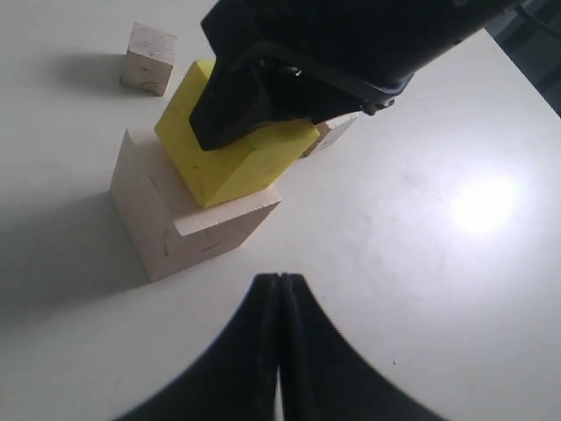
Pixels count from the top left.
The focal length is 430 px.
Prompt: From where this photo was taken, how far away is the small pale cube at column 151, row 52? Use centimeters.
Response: 36.6cm

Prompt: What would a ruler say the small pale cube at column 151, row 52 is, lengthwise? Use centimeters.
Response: 5.3cm

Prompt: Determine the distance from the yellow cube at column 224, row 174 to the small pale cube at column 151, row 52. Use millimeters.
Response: 192mm

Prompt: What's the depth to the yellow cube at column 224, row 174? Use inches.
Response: 9.0in

